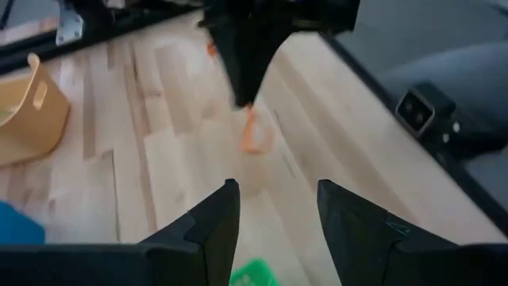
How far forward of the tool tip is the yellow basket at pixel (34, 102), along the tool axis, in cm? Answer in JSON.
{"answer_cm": 23.1}

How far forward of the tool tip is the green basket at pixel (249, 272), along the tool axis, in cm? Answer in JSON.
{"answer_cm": 6.2}

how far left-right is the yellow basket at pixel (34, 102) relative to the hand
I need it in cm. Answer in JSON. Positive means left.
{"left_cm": 29.9}

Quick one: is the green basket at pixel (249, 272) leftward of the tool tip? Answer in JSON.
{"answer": true}

